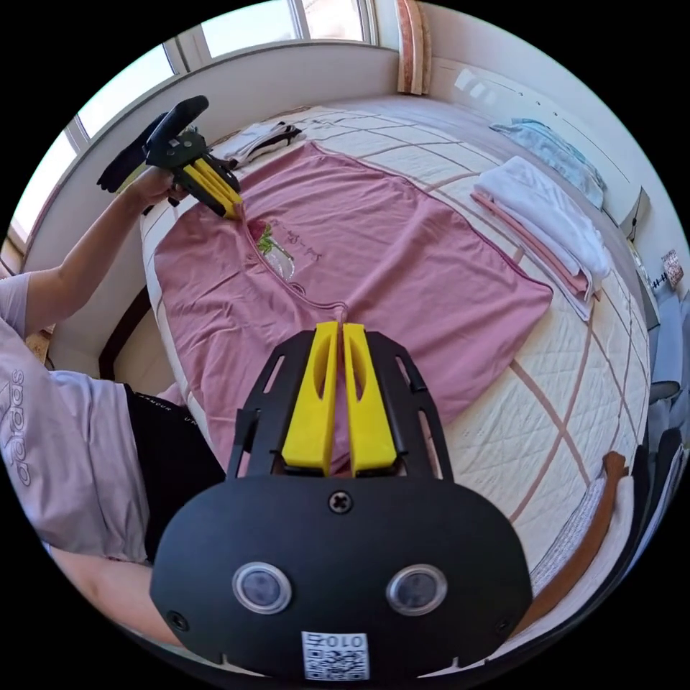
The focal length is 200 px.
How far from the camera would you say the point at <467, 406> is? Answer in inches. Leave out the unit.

7.3

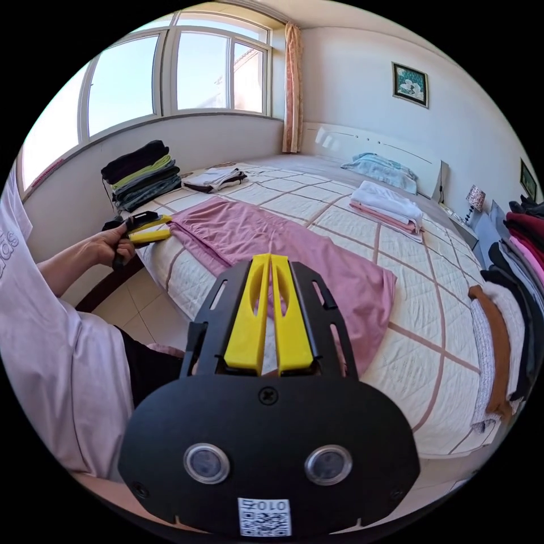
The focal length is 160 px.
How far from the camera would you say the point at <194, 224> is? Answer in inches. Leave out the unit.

15.7

